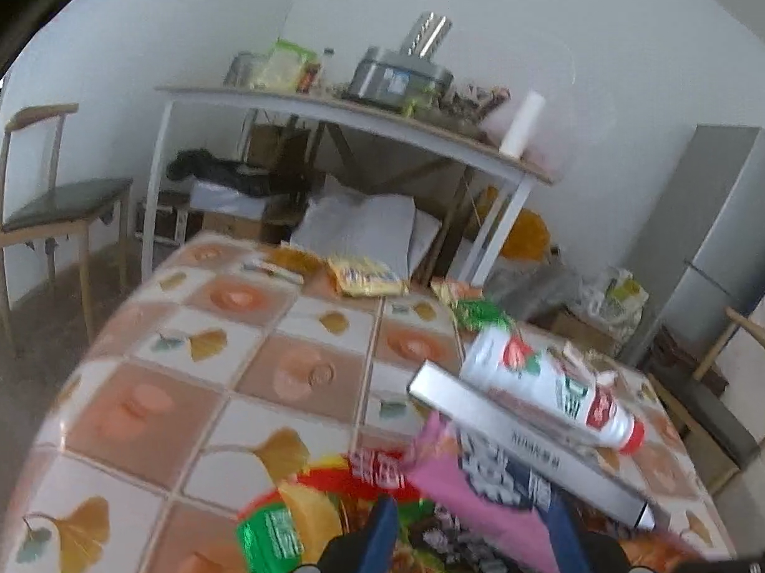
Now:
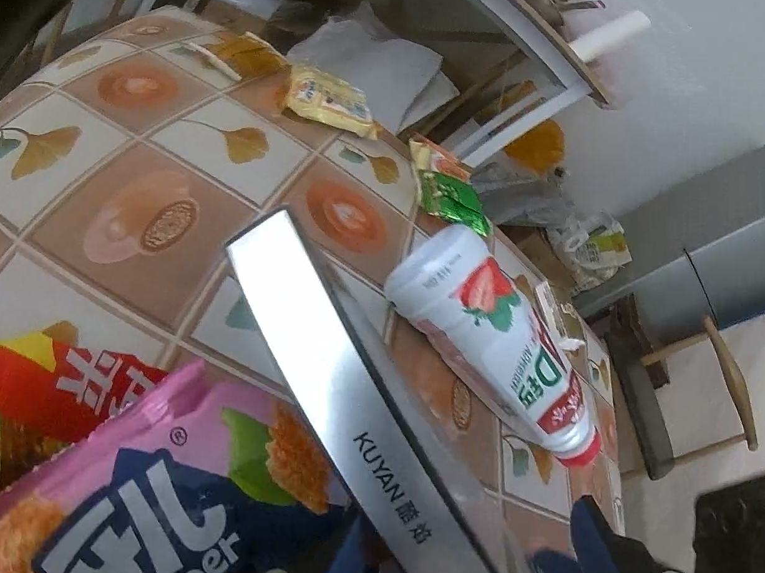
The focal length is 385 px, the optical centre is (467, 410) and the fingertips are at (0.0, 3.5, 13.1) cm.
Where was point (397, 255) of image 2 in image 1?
[458, 360]
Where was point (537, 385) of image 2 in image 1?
[574, 400]
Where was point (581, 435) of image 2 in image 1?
[624, 425]
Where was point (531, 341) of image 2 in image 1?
[557, 373]
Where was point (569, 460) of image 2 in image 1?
[625, 448]
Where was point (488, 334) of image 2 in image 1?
[529, 380]
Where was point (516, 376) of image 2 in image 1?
[558, 400]
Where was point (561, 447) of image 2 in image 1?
[614, 439]
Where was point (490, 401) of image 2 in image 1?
[553, 426]
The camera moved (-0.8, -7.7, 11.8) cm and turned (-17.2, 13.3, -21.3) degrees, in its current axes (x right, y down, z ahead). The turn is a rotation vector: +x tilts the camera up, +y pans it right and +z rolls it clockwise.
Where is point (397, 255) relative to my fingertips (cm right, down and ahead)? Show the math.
Same point in image 1: (458, 360)
Lens distortion: too large to triangulate
Depth ~ 26.3 cm
Right of the camera ~ -5.1 cm
Down from the camera ~ -11.4 cm
From the fingertips = (right, down, depth) - fingertips = (-5.1, -11.4, 26.3) - (0.0, 3.5, 13.1) = (-5.1, -14.9, 13.2) cm
Would the fingertips close on that exact spot? no
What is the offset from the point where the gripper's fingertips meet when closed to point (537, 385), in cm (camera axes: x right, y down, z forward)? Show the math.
Same point in image 1: (574, 400)
Lens distortion: small
Without the rotation = (574, 400) rotated by (17.2, -13.3, 21.3) degrees = (504, 309)
Disparity in y = 309 - 385 = -76 px
Pixels from centre = 309 - 410 = -101 px
Depth = (focal length * move down - pixels from centre * move ahead) / disparity = (385 * (-7.7) - (-101) * 11.8) / (-76) = (-2964.5 - (-1191.8)) / (-76) = -1772.7 / (-76) = 23.3 cm
Right of the camera = (x - centre x) * depth / focal length = (537 - 467) * 23.3 / 385 = 4.2 cm
Down from the camera = (y - centre y) * depth / focal length = (385 - 410) * 23.3 / 385 = -1.5 cm
From the fingertips = (right, down, depth) - fingertips = (4.2, -1.5, 23.3) - (0.0, 3.5, 13.1) = (4.2, -5.0, 10.2) cm
Would the fingertips close on that exact spot? no
